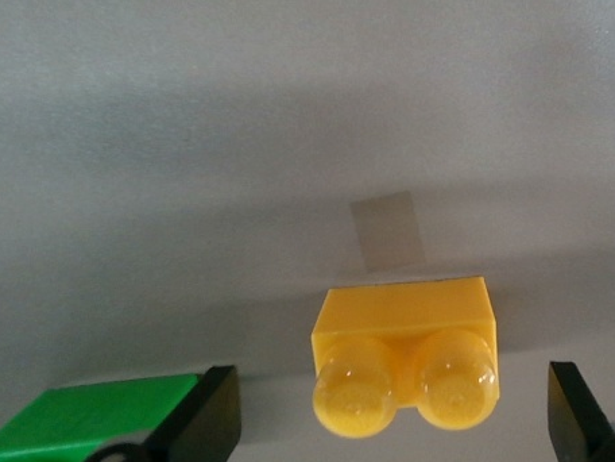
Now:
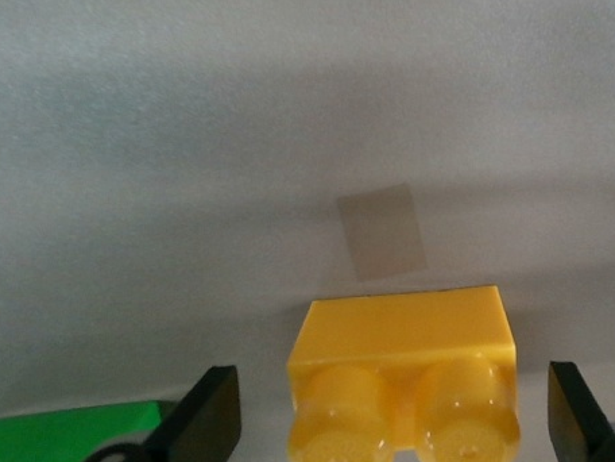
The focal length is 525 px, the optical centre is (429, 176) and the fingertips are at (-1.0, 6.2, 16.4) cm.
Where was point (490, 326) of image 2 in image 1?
[476, 307]
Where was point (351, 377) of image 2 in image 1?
[363, 345]
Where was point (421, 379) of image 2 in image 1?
[419, 347]
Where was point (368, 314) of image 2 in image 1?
[376, 298]
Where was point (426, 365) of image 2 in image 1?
[424, 335]
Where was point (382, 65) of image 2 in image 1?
[388, 94]
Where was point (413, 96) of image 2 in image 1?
[413, 119]
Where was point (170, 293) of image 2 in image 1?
[210, 282]
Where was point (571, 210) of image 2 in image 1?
[545, 212]
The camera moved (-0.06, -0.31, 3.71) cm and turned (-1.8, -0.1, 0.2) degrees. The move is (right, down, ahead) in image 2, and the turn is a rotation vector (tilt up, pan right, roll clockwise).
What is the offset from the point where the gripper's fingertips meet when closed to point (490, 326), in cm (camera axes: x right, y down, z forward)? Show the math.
In image 1: (476, 307)
Lens distortion: small
Without the rotation = (476, 307) rotated by (1.8, 0.1, -0.2) degrees = (477, 289)
Shift in y = 289 - 326 = -37 px
Pixels from centre = 289 - 176 = 113 px
Depth = (focal length * move down - pixels from centre * move ahead) / shift = (525 * (-0.31) - 113 * 3.71) / (-37) = (-162.75 - 419.23) / (-37) = -581.98 / (-37) = 15.7 cm
Right of the camera = (x - centre x) * depth / focal length = (490 - 429) * 15.7 / 525 = 1.8 cm
Down from the camera = (y - centre y) * depth / focal length = (326 - 176) * 15.7 / 525 = 4.5 cm
From the fingertips = (right, down, depth) - fingertips = (1.8, 4.5, 15.7) - (-1.0, 6.2, 16.4) = (2.8, -1.7, -0.7) cm
Between the fingers? maybe
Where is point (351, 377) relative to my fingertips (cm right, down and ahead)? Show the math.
In image 1: (363, 345)
Lens distortion: small
Without the rotation = (363, 345) rotated by (1.8, 0.1, -0.2) degrees = (365, 327)
Shift in y = 327 - 377 = -50 px
Pixels from centre = 327 - 176 = 151 px
Depth = (focal length * move down - pixels from centre * move ahead) / shift = (525 * (-0.31) - 151 * 3.71) / (-50) = (-162.75 - 560.21) / (-50) = -722.96 / (-50) = 14.5 cm
Right of the camera = (x - centre x) * depth / focal length = (351 - 429) * 14.5 / 525 = -2.2 cm
Down from the camera = (y - centre y) * depth / focal length = (377 - 176) * 14.5 / 525 = 5.6 cm
From the fingertips = (right, down, depth) - fingertips = (-2.2, 5.6, 14.5) - (-1.0, 6.2, 16.4) = (-1.2, -0.6, -1.9) cm
Between the fingers? yes
